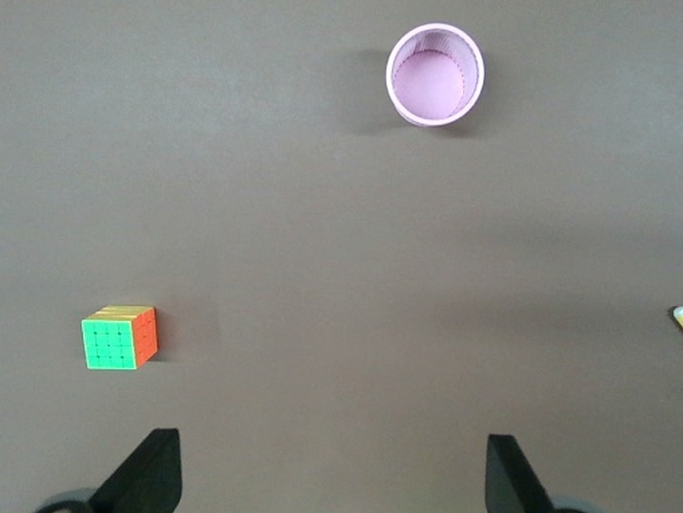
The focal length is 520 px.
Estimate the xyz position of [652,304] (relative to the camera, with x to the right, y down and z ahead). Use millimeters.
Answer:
(368, 56, 594)

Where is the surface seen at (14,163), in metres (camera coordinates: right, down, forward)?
(-0.389, -0.111, 0.635)

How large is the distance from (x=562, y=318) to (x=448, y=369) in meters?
0.15

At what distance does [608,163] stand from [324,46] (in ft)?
1.12

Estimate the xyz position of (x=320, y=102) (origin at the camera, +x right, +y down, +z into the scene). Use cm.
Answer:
(-2.4, -17.2, 58.7)

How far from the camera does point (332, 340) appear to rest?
641 mm

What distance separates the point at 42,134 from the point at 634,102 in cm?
67.4

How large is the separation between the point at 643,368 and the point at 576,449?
0.433ft

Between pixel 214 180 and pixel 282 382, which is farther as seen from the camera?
pixel 282 382

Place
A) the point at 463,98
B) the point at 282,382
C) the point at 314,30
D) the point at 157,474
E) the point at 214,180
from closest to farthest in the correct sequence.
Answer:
the point at 157,474
the point at 463,98
the point at 314,30
the point at 214,180
the point at 282,382

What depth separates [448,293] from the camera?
2.016ft

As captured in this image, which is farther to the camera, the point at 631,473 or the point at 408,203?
the point at 631,473

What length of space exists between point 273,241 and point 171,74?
0.22 m

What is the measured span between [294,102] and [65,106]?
26.8 cm

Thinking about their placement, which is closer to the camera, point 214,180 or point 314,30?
point 314,30

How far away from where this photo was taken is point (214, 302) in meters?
0.65

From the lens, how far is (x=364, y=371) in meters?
0.65

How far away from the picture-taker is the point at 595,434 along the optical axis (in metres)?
0.63

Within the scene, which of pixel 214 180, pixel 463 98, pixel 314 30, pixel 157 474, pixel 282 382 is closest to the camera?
pixel 157 474

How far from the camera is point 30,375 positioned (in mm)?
690

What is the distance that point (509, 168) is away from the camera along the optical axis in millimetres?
580

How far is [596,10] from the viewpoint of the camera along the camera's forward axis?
0.54 m

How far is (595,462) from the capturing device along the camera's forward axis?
2.102ft
